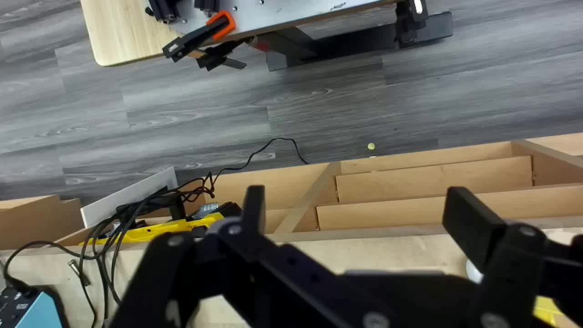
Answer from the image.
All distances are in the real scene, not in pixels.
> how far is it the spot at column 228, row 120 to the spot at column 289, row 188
47 cm
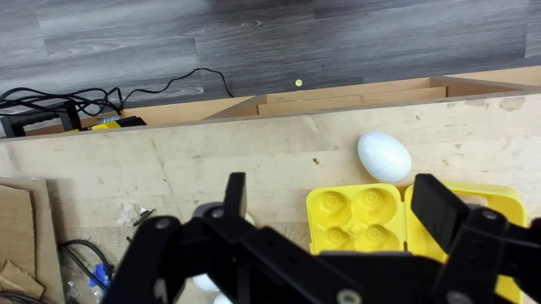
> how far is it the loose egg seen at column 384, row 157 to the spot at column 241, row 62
109 cm
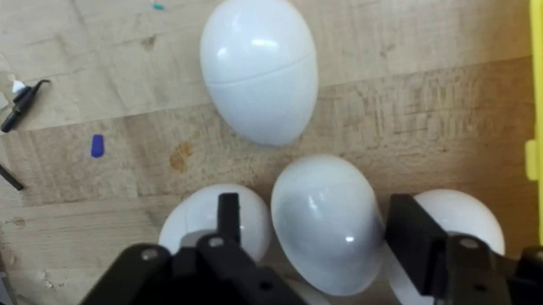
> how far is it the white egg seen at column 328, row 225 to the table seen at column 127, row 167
12 cm
